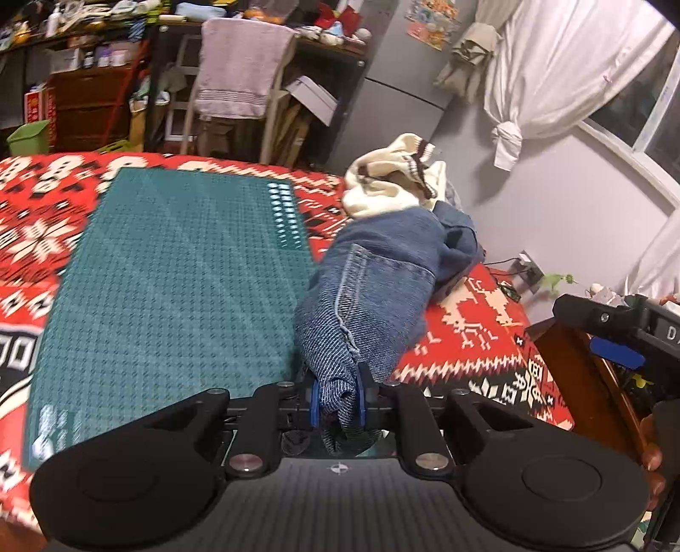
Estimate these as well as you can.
Along the camera's viewing axis, the spot at pixel column 238, row 112 is 36.2 inches out.
The vector from the spot at pixel column 485, row 49 to the spot at pixel column 275, row 278 has a length of 56.0 inches.
Looking through the camera, the spot at pixel column 464, row 59 is about 41.1 inches away.
